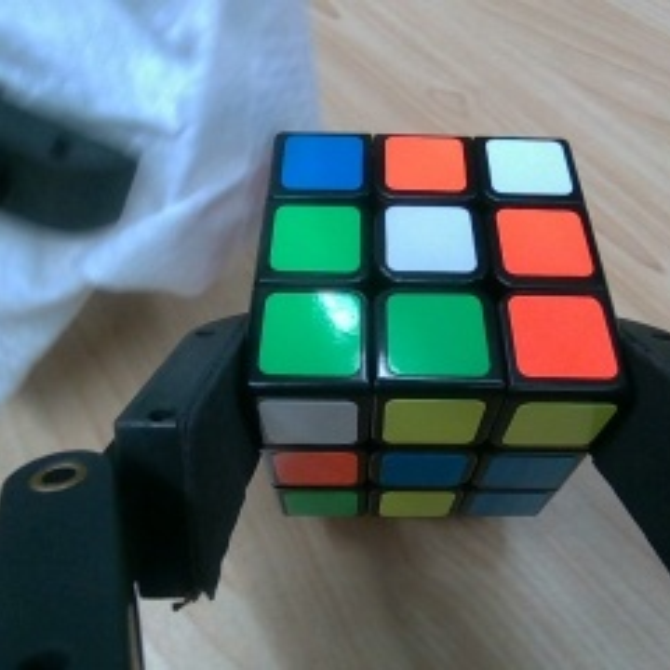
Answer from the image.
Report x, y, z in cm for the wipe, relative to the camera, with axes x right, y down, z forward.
-3.1, -4.3, 10.1
